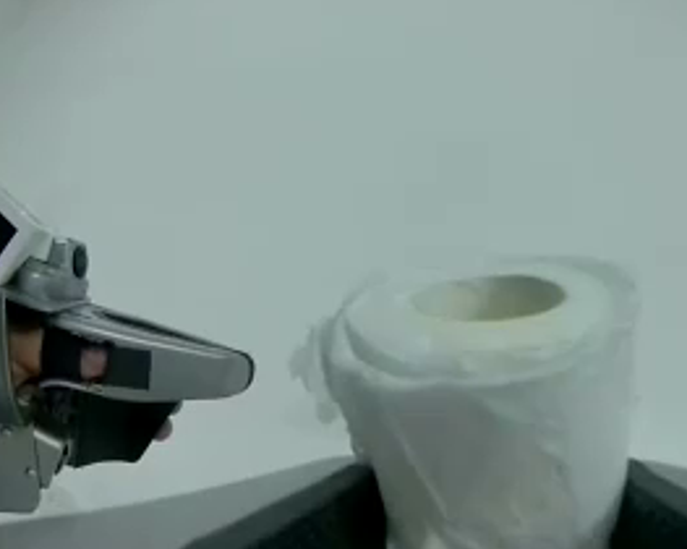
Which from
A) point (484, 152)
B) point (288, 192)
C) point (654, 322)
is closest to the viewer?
point (654, 322)

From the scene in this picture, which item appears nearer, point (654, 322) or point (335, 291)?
point (654, 322)

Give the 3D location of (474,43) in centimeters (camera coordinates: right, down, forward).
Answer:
(23.6, -47.8, 70.5)

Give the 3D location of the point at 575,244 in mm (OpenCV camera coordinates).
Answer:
(384, -51, 579)

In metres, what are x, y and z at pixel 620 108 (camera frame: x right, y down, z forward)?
(0.495, -0.323, 0.575)

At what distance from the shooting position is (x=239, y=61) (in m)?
0.917

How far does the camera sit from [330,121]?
791mm

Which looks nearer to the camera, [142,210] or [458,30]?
[458,30]

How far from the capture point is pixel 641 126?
1.820ft

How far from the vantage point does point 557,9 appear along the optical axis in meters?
0.649

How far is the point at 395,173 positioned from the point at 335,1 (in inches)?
19.28

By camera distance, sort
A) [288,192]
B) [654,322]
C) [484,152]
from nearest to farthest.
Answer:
[654,322]
[484,152]
[288,192]

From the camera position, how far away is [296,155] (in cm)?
80.6

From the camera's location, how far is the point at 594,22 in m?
0.615

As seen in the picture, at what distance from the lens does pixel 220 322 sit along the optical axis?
0.813 meters

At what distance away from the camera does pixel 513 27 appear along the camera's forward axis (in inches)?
26.74

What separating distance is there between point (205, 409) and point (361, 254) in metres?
0.437

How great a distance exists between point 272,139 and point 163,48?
0.531 metres

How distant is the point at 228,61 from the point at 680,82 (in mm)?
1017

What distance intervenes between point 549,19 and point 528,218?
454mm

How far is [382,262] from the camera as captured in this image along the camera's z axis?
705 millimetres

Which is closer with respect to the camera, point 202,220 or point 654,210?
point 654,210

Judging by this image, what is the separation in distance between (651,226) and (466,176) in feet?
1.145
